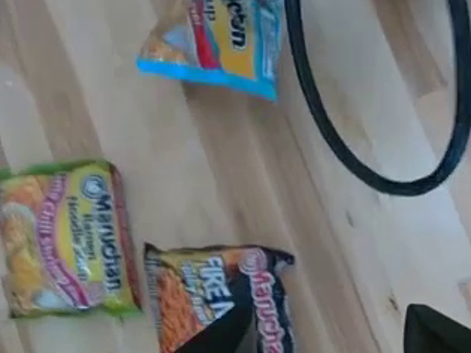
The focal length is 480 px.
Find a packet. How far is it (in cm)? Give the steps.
Position in the image: (63, 226)
Edge pixels: (58, 164), (74, 313)
Span in pixels = √((74 - 58)² + (313 - 164)²) = 150 px
Actual span ≈ 12.5 cm
Distance = focal length · actual span / span in pixels = 480 · 12.5 / 150 = 40.0 cm
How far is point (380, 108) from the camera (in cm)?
39.5
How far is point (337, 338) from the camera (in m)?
0.393
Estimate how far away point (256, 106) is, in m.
0.409
